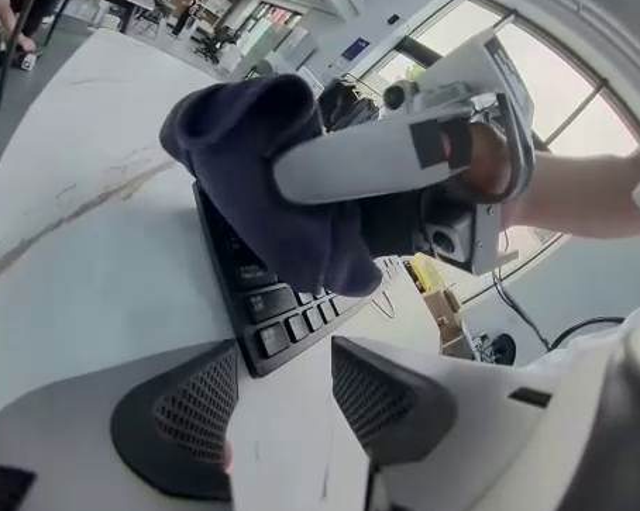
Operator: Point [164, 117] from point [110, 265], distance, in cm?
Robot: around 17.6 centimetres
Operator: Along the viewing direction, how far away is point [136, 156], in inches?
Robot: around 4.3 inches
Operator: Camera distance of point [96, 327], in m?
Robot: around 0.059 metres
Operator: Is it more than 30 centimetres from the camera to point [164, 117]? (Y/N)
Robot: N
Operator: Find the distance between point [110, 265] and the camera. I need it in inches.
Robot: around 2.9 inches
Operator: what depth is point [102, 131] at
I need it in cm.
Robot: around 9.0 centimetres
